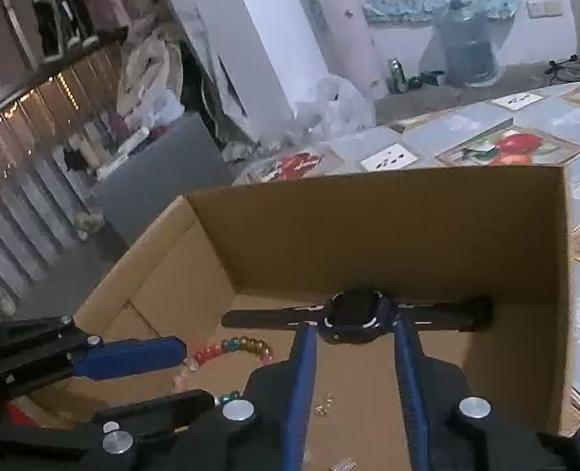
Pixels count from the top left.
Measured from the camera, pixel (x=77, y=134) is 2393mm away.
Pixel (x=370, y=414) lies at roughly 235mm from the camera.
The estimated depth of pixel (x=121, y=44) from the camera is 2407mm.
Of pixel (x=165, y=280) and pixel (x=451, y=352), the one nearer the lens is pixel (x=451, y=352).
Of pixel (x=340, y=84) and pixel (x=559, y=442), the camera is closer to pixel (x=559, y=442).
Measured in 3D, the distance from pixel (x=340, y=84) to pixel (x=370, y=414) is 1861mm.
